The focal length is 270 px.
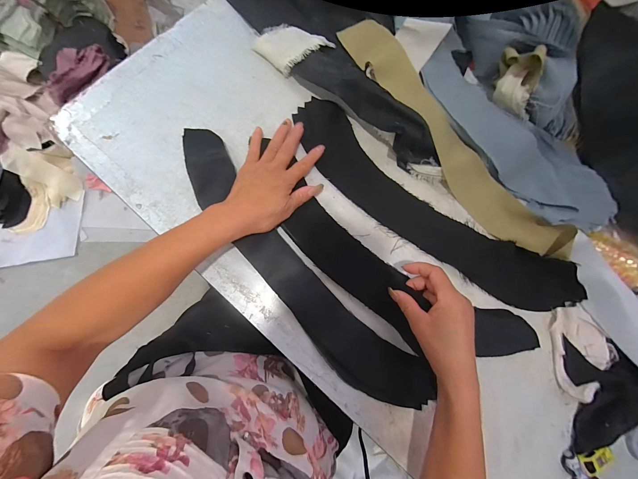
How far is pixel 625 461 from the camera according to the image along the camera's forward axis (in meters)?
0.38

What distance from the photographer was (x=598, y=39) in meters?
0.37

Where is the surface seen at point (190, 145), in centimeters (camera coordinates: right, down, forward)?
(-16.9, -12.4, 35.4)

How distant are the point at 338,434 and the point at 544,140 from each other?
530mm

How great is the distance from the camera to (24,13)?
0.60 m

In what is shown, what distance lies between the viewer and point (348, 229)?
37.2 cm

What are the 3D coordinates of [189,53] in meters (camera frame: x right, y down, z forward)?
(-0.183, -0.264, 0.381)

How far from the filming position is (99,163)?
0.35 metres

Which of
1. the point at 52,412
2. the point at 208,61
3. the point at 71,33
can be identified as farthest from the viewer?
the point at 71,33

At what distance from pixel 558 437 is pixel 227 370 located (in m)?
0.47

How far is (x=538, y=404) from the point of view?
37.5 centimetres

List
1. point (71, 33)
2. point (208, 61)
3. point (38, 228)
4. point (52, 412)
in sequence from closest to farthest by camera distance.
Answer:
point (52, 412) → point (208, 61) → point (71, 33) → point (38, 228)

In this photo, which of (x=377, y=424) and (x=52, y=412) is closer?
(x=52, y=412)

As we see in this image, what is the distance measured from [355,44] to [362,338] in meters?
0.41

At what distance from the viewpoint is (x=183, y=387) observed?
267 mm

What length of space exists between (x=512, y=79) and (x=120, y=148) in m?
0.53

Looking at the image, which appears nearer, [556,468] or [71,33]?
[556,468]

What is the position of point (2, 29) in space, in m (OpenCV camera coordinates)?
(-0.683, -0.452, 0.578)

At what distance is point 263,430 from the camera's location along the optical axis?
28.9cm

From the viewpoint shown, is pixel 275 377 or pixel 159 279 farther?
pixel 275 377

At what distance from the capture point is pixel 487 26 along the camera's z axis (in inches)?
14.65

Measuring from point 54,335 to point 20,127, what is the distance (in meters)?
0.75

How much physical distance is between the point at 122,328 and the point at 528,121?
0.54 metres
